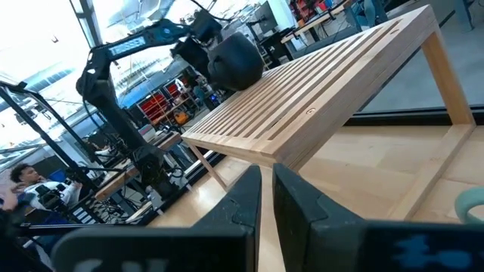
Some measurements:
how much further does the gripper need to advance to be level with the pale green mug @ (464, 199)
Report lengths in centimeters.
Approx. 9.8 centimetres.
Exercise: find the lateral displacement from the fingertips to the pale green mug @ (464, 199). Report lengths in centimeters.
19.8 centimetres to the right.
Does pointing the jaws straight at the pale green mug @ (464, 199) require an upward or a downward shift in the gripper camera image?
Down.
